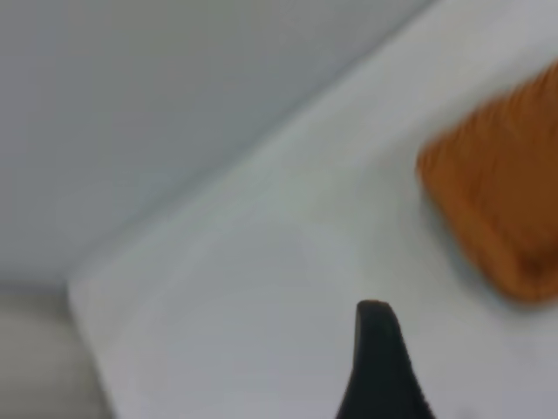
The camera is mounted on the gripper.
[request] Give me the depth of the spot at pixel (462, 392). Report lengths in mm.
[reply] In this image, the depth of the spot at pixel (462, 392) is roughly 583mm.
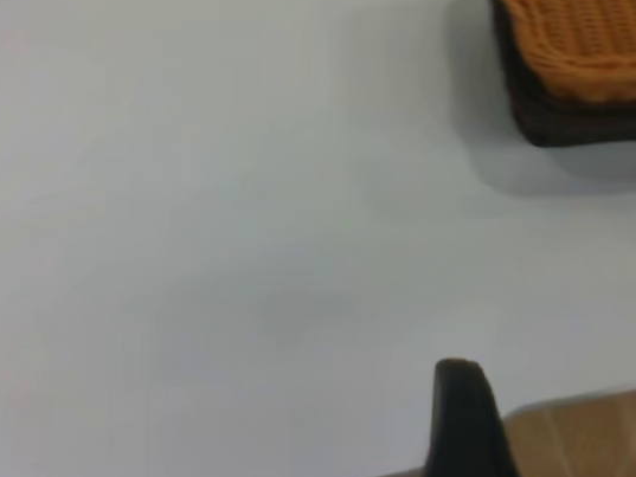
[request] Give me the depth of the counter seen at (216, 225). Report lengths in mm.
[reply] In this image, the depth of the counter seen at (216, 225) is roughly 526mm.
